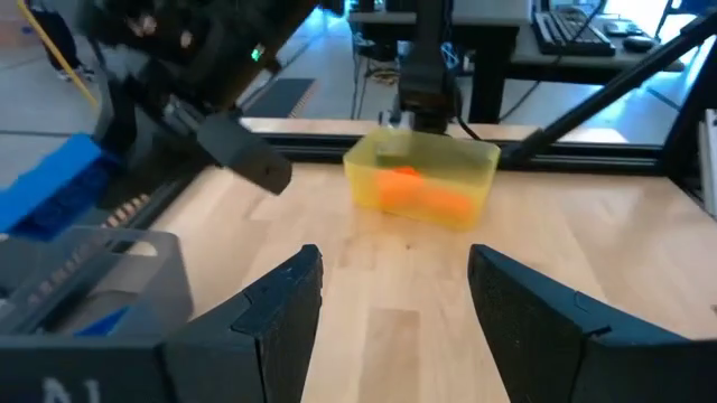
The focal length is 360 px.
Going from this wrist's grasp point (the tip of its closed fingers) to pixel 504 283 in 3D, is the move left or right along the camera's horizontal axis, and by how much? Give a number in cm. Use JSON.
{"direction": "right", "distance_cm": 2.3}

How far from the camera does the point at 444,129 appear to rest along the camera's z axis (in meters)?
0.560

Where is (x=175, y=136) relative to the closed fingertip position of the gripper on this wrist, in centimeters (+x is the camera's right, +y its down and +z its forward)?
(-11.3, -5.8, 9.0)

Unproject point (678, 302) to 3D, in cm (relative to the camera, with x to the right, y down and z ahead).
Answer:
(30.8, 9.5, 35.0)

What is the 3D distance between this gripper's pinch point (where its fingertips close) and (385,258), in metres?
0.305

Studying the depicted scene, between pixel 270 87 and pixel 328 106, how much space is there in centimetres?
85.8

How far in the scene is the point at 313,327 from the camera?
0.094 metres

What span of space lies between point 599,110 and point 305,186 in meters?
0.423

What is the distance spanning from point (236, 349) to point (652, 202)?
0.595 meters

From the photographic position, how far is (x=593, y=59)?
816 mm

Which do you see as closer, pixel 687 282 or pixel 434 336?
pixel 434 336

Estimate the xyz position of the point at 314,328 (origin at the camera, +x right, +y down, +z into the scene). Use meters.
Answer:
(-0.013, 0.033, 0.096)

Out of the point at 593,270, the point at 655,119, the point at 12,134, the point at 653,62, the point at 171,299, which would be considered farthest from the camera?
the point at 12,134

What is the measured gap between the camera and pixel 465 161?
0.515 metres

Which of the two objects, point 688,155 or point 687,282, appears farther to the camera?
point 688,155

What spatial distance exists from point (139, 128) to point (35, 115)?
12.355ft

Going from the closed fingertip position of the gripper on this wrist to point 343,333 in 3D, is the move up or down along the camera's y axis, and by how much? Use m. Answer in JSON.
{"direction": "down", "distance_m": 0.098}

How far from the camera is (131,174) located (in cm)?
21.0

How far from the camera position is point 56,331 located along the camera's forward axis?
33.8 centimetres

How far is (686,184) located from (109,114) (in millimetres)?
681

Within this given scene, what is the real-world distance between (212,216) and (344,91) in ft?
9.184

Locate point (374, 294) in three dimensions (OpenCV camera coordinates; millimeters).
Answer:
(13, 91, 369)

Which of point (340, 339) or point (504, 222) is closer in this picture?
point (340, 339)

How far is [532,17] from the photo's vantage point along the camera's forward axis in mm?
1055

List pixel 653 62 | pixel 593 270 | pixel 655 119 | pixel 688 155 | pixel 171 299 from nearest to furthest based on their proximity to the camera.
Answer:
pixel 171 299 → pixel 593 270 → pixel 653 62 → pixel 688 155 → pixel 655 119

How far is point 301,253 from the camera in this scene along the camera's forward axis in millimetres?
102

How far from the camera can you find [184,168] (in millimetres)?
230
